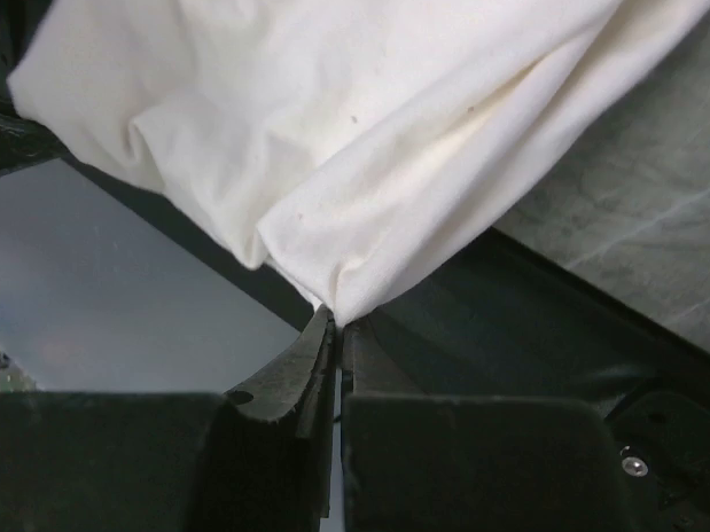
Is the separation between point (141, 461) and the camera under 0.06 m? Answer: Yes
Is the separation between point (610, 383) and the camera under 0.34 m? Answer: Yes
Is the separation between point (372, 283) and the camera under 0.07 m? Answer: No
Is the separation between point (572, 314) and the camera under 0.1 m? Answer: No
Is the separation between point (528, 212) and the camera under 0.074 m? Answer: No
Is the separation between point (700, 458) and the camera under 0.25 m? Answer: Yes
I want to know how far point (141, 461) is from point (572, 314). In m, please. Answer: 0.187 m
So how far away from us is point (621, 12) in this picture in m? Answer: 0.125 m
